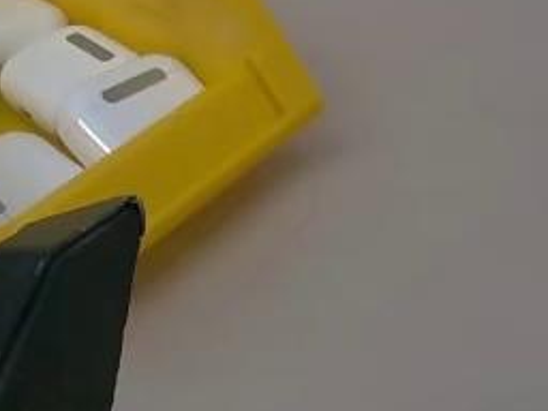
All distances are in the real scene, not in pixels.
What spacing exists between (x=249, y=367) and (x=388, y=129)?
103 mm

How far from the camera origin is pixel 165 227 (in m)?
0.241

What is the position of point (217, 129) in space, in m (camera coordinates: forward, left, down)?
(0.248, 0.016, -0.022)

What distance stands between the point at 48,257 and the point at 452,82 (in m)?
0.247

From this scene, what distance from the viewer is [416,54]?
319 millimetres

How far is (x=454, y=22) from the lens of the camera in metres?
0.331

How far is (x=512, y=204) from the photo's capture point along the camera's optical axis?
0.261m

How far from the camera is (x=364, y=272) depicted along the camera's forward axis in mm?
249

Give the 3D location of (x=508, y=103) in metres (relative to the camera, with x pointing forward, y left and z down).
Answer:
(0.294, -0.083, -0.036)

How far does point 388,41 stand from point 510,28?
0.048 m

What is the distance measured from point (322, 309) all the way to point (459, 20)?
150mm

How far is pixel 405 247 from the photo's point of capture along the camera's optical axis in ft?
0.832

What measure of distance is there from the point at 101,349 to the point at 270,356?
0.149m

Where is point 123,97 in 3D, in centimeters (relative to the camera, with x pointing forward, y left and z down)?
(27.3, 4.8, -3.5)

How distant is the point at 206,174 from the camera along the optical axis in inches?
9.71

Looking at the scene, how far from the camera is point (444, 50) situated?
31.9 centimetres

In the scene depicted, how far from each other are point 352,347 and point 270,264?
3.9 cm

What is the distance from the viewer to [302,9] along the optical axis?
13.69 inches
